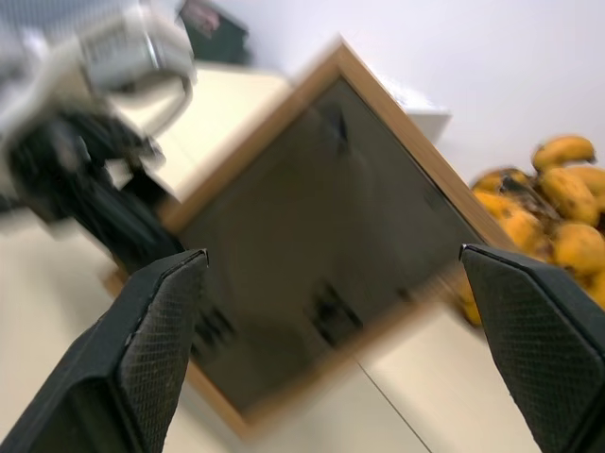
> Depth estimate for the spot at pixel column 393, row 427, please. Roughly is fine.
11 in
